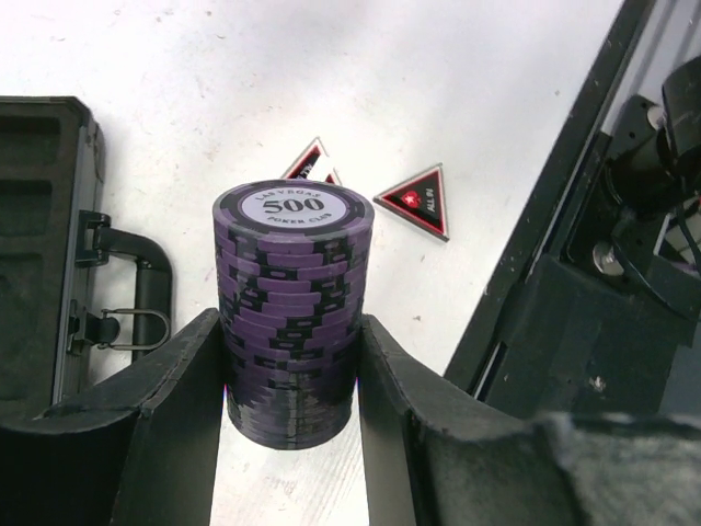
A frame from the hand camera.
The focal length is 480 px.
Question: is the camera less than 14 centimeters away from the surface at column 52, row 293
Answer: no

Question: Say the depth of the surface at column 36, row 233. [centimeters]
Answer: Around 30.5 centimeters.

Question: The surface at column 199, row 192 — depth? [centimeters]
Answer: I'd say 37.8 centimeters.

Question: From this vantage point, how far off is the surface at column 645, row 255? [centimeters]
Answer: Roughly 43.1 centimeters from the viewpoint.

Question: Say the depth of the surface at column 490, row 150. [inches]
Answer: 17.4 inches from the camera.

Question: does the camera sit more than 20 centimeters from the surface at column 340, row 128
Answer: yes

